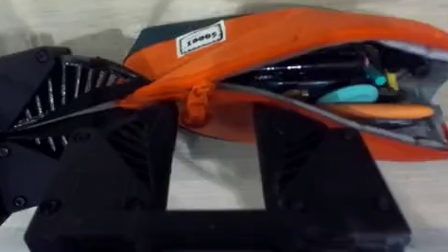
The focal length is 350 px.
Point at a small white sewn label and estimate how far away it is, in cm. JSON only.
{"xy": [210, 35], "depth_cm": 23.9}
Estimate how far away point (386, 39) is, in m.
0.187
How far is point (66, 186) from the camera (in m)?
0.124
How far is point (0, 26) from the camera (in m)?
0.293
